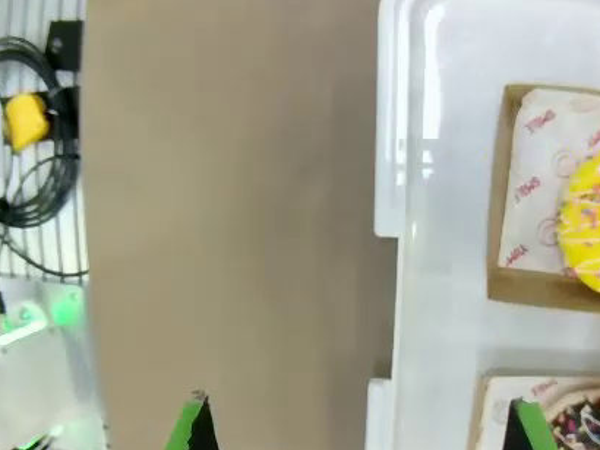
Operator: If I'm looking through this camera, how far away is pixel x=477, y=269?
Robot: Depth: 34 centimeters.
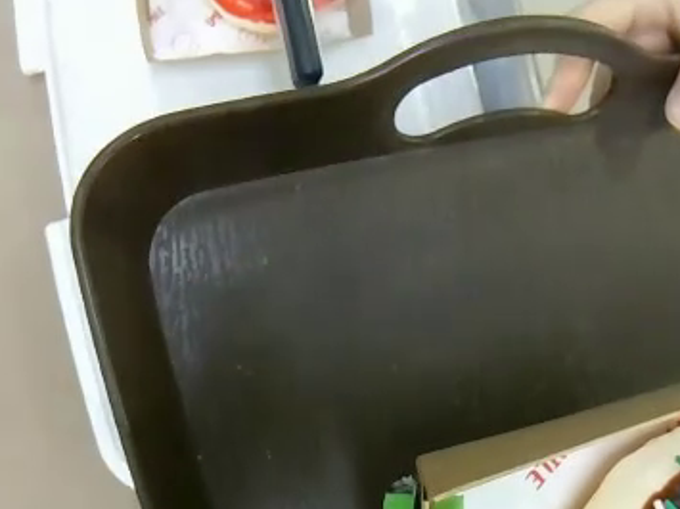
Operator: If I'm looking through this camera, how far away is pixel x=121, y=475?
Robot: Depth: 41 centimeters.
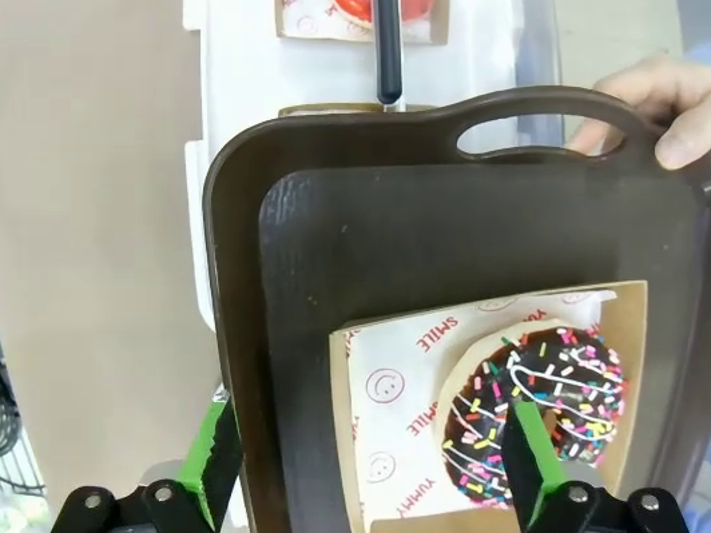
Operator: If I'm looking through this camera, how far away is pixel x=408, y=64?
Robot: Depth: 39 centimeters.
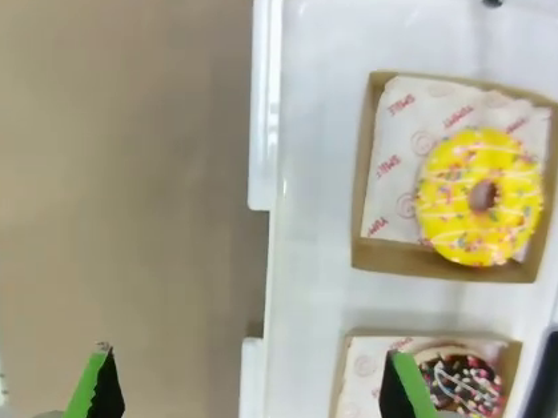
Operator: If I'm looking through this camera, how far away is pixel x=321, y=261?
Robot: Depth: 36 centimeters.
